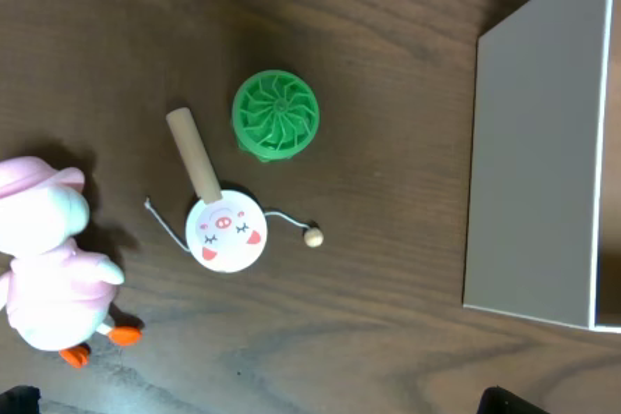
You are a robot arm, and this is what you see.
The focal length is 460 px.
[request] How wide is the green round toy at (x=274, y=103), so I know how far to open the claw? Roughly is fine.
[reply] About 5 centimetres.
